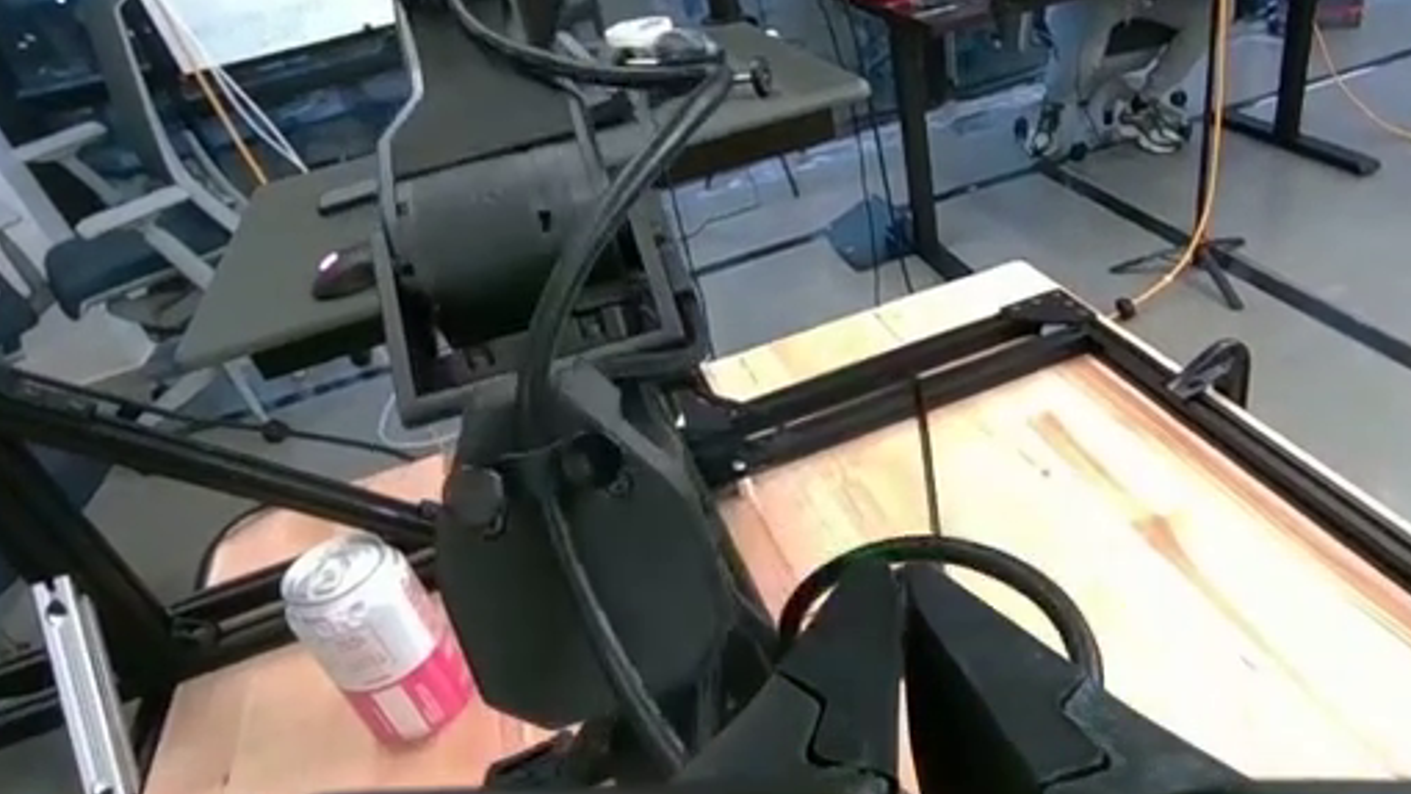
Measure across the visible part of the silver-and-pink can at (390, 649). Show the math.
Actual size ≈ 12.8 cm
Edge pixels: (313, 550), (447, 723)
Size in the image = √((447 − 313)² + (723 − 550)²) = 219 px
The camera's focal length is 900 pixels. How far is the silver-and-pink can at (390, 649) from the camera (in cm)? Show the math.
Depth = focal length × actual size ÷ size in the image = 900 × 12.8 ÷ 219 = 52.6 cm
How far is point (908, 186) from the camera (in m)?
2.908
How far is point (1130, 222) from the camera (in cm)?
295.4
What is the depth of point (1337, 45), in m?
3.979
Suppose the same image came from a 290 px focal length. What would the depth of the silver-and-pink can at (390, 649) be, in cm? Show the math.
Depth = focal length × actual size ÷ size in the image = 290 × 12.8 ÷ 219 = 16.9 cm
